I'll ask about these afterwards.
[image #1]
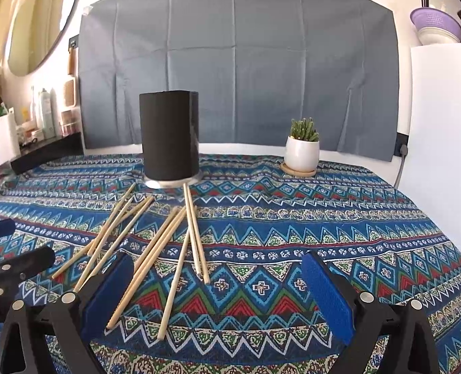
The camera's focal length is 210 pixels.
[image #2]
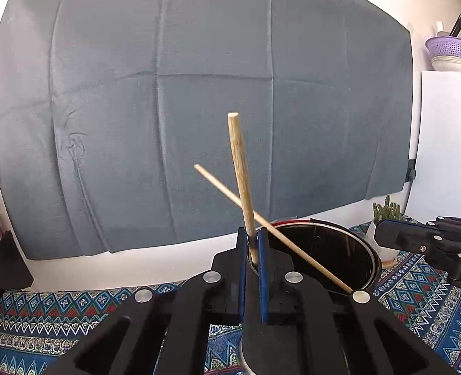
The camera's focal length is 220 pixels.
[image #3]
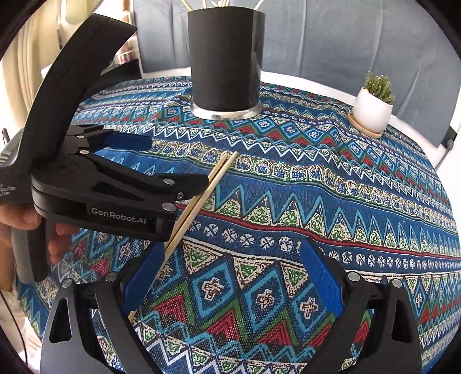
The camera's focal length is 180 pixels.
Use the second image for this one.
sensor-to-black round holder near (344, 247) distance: 17.3 centimetres.
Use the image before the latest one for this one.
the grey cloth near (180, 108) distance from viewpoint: 33.5 centimetres.
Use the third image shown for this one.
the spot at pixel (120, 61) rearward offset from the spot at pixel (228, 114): 20.9 centimetres.
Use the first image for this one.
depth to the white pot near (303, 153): 40.6 centimetres.
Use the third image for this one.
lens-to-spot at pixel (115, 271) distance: 10.7 centimetres.
